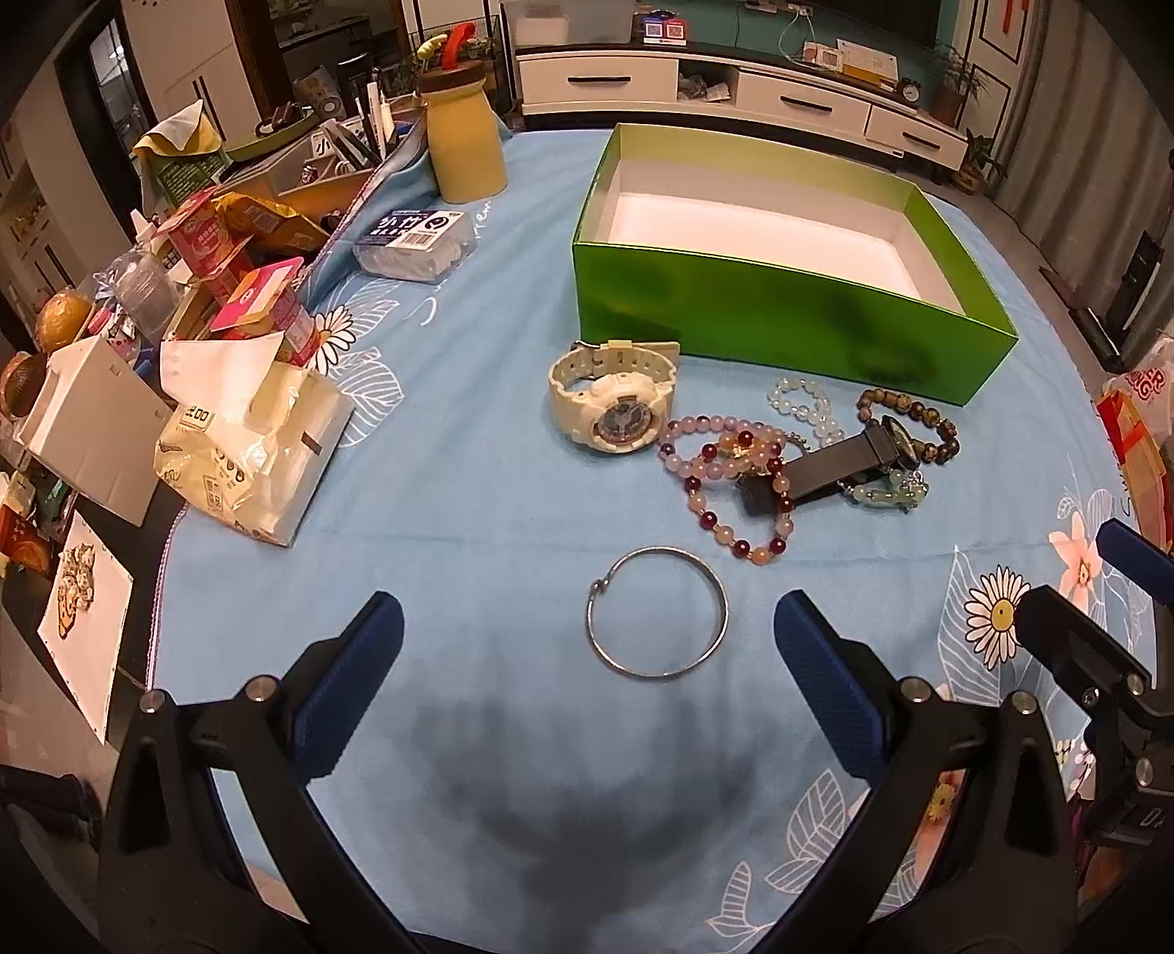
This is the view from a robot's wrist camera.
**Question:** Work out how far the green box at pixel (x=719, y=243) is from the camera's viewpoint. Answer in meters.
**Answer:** 0.315

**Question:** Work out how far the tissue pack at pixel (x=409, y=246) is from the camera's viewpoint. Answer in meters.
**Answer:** 0.286

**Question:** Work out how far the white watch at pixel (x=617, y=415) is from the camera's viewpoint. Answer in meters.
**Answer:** 0.212

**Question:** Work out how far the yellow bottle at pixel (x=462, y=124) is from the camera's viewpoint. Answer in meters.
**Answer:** 0.307

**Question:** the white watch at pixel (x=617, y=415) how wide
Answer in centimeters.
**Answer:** 5.7

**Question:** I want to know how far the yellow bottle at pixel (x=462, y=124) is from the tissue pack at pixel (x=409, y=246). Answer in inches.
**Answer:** 5.8

